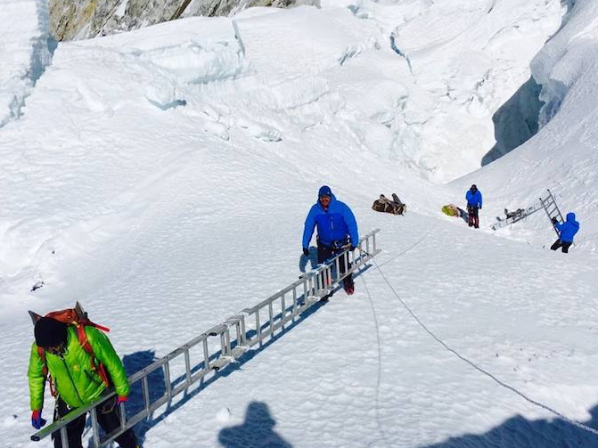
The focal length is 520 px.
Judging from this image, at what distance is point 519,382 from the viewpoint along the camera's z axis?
6409mm

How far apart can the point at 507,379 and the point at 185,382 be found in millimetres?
3868

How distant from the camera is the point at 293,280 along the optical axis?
925 centimetres

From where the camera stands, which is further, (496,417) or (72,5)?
(72,5)

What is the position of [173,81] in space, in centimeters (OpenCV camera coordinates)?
(-474, -535, 1976)

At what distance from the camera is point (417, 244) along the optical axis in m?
11.7

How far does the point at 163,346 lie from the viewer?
688 cm

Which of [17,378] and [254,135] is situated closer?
[17,378]

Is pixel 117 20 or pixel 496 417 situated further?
pixel 117 20

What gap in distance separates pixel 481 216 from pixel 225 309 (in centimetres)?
1386

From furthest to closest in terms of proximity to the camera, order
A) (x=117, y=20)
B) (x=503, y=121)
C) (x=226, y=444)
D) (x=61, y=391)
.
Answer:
(x=117, y=20) > (x=503, y=121) > (x=226, y=444) > (x=61, y=391)

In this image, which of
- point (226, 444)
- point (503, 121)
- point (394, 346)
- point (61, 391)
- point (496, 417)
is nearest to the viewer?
point (61, 391)

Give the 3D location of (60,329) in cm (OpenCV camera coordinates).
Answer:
(-176, 78, 376)

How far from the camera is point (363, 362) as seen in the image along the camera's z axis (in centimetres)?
645

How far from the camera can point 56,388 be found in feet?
13.4

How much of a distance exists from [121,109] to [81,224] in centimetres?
591

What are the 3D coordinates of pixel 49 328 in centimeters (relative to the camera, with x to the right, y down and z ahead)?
(-182, 76, 372)

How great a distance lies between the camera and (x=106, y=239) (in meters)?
12.0

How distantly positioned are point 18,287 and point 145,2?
4894 cm

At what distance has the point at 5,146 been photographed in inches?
538

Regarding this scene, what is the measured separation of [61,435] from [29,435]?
162 cm

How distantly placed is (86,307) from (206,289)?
80.1 inches

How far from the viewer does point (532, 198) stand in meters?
19.2
